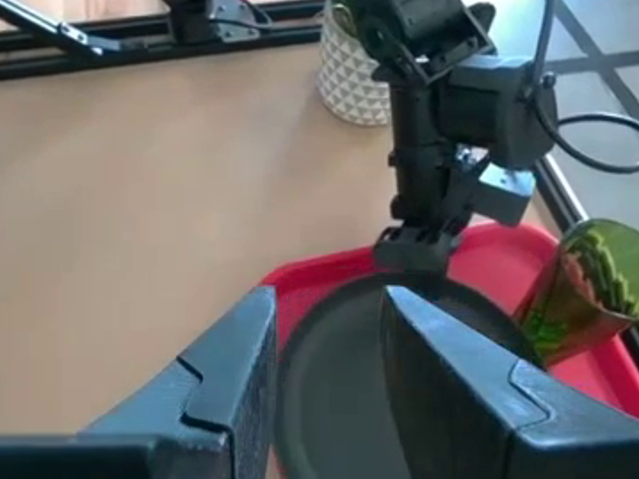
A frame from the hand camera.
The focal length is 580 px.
1. From where this photo was taken, how far away is the spot at pixel (180, 34)?
about 29.7 in
2. Estimate the distance between the camera and the spot at pixel (275, 271).
about 23.0 in
3. Of the spot at pixel (80, 209) and the spot at pixel (486, 344), which sits deeper in the scene?
the spot at pixel (80, 209)
4. Depth to the spot at pixel (378, 355), please.
about 22.5 in
5. Estimate how far from the lens the spot at pixel (476, 235) is.
about 25.2 in
6. What's the distance to the spot at pixel (380, 381) from the camera position?
about 22.0 in
7. Could you tell me how far apart the spot at pixel (476, 235) and the spot at pixel (380, 381) really are?
about 7.7 in
